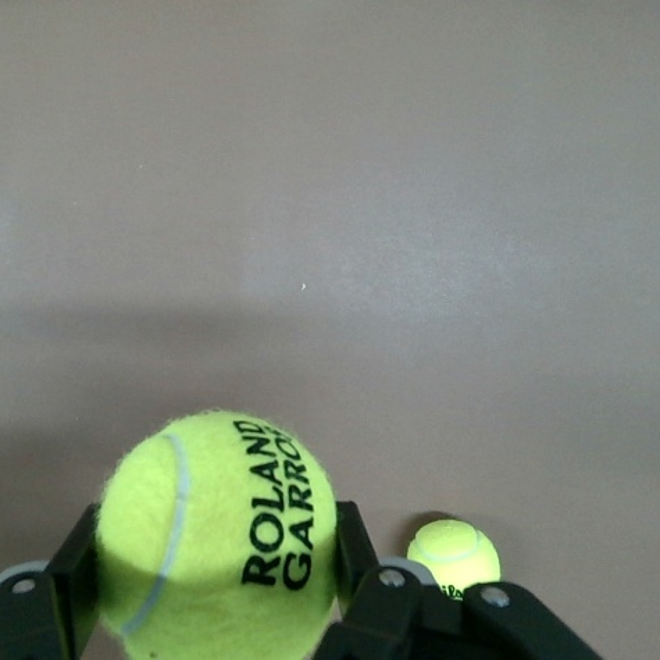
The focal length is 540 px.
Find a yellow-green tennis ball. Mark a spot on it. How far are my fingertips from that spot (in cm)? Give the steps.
Where the fingertips would meet: pixel (222, 524), depth ~ 16.4 cm
Yellow-green tennis ball: pixel (216, 521), depth ~ 11.7 cm
Forward = object depth - fingertip depth = 11.7 - 16.4 = -4.7 cm
Right of the fingertips ~ 0.2 cm
Down from the fingertips ~ -1.8 cm
Total distance = sqrt(forward**2 + right**2 + down**2) = sqrt((-4.7)**2 + 0.2**2 + (-1.8)**2) = 5.0 cm
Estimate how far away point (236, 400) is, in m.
0.46
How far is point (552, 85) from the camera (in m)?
0.42
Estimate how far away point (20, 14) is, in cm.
45.4
